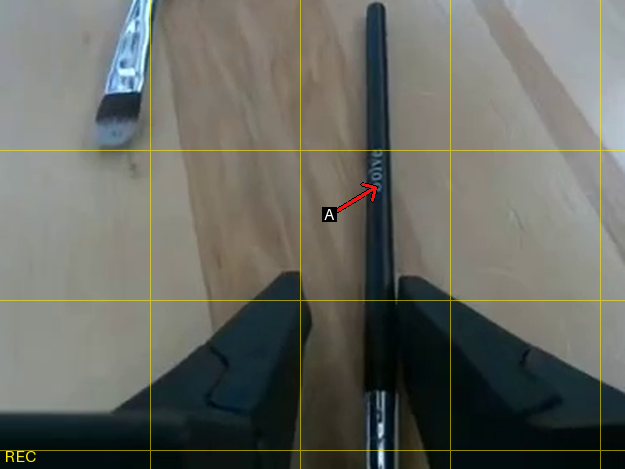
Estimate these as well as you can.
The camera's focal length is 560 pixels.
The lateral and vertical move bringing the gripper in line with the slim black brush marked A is 0 cm right and 2 cm up.
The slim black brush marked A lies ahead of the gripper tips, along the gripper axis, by 1 cm.
